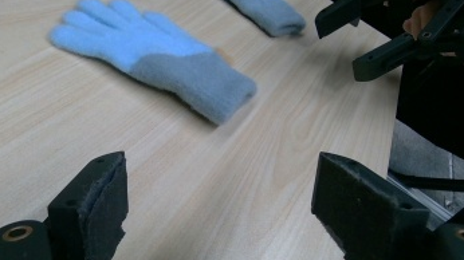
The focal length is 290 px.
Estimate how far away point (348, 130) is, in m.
0.228
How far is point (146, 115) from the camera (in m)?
0.170
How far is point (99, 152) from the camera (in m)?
0.146
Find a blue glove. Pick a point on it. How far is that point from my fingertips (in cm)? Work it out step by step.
Where the fingertips would meet: pixel (222, 169), depth: about 11.2 cm
Blue glove: pixel (111, 34), depth: about 18.8 cm
Forward = object depth - fingertip depth = 18.8 - 11.2 = 7.6 cm
Right of the fingertips: about -6.4 cm
Down from the fingertips: about -8.4 cm
Total distance = sqrt(forward^2 + right^2 + down^2) = sqrt(7.6^2 + (-6.4)^2 + (-8.4)^2) = 13.0 cm
